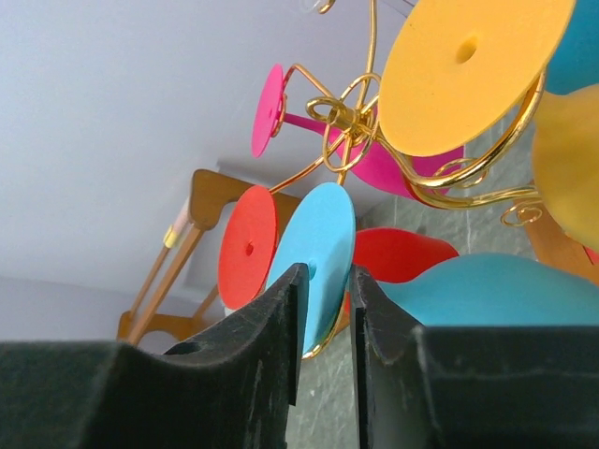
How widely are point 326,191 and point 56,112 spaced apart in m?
0.516

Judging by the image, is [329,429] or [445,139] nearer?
[445,139]

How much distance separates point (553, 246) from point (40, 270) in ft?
3.152

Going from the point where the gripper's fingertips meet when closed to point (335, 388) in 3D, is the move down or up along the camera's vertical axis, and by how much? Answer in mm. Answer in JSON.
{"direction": "down", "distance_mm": 266}

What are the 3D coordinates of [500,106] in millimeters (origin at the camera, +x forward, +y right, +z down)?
(102, 53, -31)

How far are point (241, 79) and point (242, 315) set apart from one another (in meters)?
0.458

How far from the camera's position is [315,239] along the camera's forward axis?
16.9 cm

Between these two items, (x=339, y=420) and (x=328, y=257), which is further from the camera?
(x=339, y=420)

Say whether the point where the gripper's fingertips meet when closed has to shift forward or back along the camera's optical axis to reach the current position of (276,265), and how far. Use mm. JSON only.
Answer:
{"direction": "forward", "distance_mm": 53}

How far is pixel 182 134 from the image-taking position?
58.8 cm

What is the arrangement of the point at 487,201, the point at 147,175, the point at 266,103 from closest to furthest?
the point at 487,201
the point at 266,103
the point at 147,175

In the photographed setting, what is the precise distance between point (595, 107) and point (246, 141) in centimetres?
50.0

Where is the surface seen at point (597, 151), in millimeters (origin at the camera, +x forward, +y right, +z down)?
(144, 115, -28)

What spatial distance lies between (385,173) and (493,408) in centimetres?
31.2

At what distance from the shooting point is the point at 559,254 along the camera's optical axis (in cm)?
38.7

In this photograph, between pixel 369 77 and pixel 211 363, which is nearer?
pixel 211 363

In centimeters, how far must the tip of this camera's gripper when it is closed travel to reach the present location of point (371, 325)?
6.1

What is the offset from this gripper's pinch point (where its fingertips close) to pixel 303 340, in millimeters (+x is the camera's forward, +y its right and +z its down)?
(1, -9, 25)

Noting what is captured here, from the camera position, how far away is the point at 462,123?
4.41 inches

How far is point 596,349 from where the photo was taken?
31 mm

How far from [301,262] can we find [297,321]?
0.107ft

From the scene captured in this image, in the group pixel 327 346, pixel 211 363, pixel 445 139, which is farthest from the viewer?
pixel 327 346

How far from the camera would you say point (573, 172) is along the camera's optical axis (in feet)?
0.503

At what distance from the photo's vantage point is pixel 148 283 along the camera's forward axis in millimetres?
835

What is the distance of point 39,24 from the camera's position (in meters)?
0.455

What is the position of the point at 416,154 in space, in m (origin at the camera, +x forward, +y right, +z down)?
(0.124, 0.037, -0.022)

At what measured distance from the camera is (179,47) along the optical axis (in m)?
0.472
